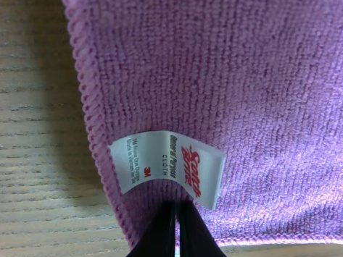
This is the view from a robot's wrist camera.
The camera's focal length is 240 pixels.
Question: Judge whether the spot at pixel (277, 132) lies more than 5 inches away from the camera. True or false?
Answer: false

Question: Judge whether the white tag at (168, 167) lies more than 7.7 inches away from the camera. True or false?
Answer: false

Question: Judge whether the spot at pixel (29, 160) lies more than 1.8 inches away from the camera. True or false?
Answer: true

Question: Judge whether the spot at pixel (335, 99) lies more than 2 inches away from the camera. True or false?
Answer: true

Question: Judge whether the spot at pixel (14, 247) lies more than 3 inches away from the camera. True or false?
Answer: true

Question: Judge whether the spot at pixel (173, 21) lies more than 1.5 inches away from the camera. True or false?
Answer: true

